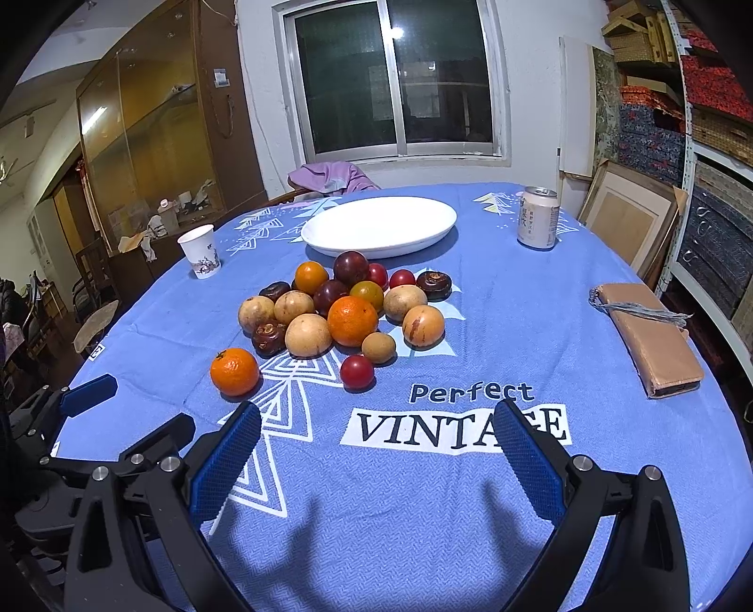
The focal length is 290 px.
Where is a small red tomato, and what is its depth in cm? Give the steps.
Pixel: (356, 370)
Opposite edges: (355, 355), (358, 388)
Size in pixels = sqrt((358 - 355)^2 + (388 - 355)^2) = 33 px
Real size: about 2.8 cm
Depth = focal length * real size / size in pixels = 290 * 2.8 / 33 = 24.6 cm
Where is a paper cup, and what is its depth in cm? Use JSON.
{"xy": [197, 243], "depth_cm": 42.0}
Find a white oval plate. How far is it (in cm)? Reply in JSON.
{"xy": [380, 228], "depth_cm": 49.7}
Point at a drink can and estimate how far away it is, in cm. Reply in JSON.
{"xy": [540, 207], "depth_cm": 35.5}
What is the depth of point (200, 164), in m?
1.087
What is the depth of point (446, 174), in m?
1.382
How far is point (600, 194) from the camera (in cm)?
106.8
